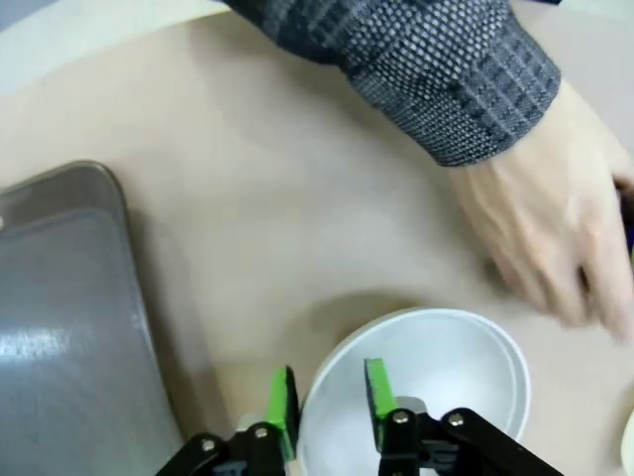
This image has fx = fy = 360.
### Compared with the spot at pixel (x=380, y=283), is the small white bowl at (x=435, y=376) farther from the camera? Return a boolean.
false

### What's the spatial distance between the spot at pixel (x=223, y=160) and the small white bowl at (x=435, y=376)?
Roughly 15.1 cm in a straight line.

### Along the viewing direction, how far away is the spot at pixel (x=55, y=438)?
The spot at pixel (x=55, y=438) sits about 16.7 cm away.

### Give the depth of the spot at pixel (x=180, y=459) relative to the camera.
8.1 cm or so.

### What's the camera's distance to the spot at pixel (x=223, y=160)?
Looks like 17.8 cm.

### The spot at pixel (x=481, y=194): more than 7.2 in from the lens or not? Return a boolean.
false

